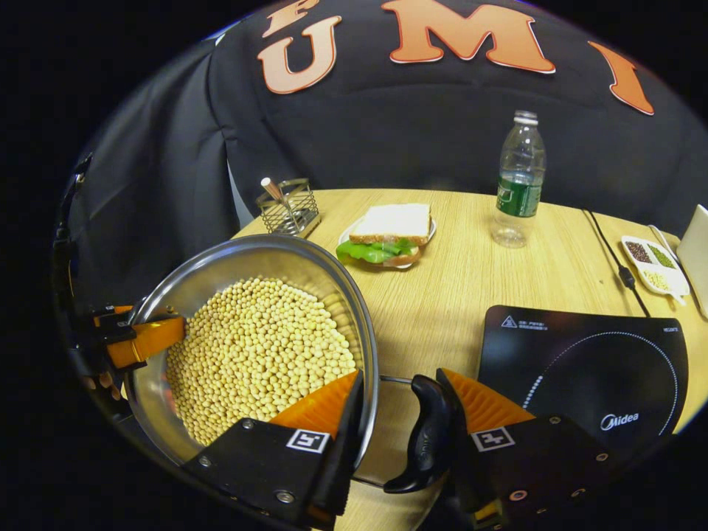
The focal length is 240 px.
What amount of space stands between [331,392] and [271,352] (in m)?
0.102

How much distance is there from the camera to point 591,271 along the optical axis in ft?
0.697

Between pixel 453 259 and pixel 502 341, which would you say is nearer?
pixel 502 341

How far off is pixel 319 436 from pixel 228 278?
0.226 meters

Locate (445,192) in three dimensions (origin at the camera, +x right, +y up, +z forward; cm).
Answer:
(20.0, 19.0, 48.3)

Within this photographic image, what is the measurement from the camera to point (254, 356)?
189mm

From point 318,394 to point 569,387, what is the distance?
17.5cm

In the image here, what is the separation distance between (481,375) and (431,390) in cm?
6.5

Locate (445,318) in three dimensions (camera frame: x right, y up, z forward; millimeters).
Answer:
(100, -68, 240)

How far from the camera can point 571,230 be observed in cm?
28.8

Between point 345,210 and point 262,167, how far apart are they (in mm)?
429

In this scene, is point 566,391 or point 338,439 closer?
point 338,439

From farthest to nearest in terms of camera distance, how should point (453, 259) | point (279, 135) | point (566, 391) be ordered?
point (279, 135), point (453, 259), point (566, 391)

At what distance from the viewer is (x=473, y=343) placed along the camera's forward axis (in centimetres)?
20.6

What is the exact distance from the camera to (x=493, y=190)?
1.546 ft

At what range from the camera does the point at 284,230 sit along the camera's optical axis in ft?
1.407

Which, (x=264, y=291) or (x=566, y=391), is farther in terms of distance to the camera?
(x=264, y=291)

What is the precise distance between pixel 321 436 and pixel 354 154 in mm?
641

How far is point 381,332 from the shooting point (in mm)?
250

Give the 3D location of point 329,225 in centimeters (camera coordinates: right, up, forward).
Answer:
(-5.1, 9.0, 46.2)

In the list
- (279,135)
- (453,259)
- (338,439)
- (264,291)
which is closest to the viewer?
(338,439)

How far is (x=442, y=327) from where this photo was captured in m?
0.233

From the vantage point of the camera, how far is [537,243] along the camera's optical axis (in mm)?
290
